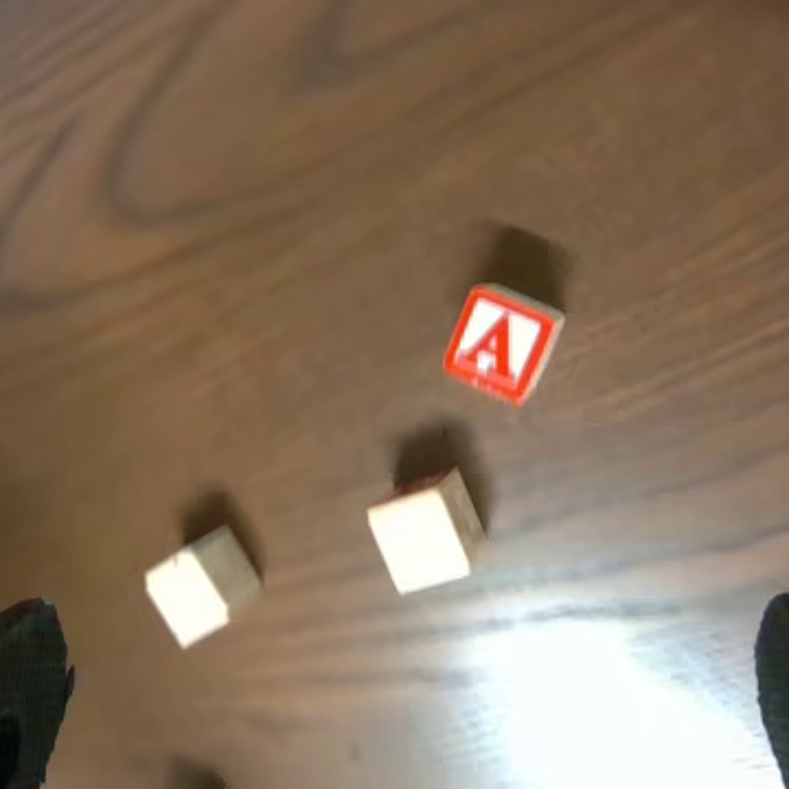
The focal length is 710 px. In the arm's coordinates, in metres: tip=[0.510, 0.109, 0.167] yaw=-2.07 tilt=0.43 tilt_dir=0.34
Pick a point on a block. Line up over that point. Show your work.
Block: at (200, 581)
Going straight down, the gripper lands at: (558, 421)
Gap right in the picture ≈ -0.135 m
Gap up in the picture ≈ -0.070 m
Picture right, in the arm's axes = (cos(yaw), sin(yaw)) = (cos(-2.07), sin(-2.07)) = (-0.479, -0.878)
Picture up, in the arm's axes = (-sin(yaw), cos(yaw)) = (0.878, -0.479)
Move = gap right · picture right + gap up · picture up = -0.135 · (-0.479, -0.878) + (-0.070) · (0.878, -0.479) = (0.003, 0.152) m
Goal = tip + move = (0.510, 0.109) + (0.003, 0.152) = (0.513, 0.261) m
Length of the move = √(0.003² + 0.152²) = 0.152 m
Lined up to begin with (within 0.02 m)? 0.152 ≥ 0.02, so no
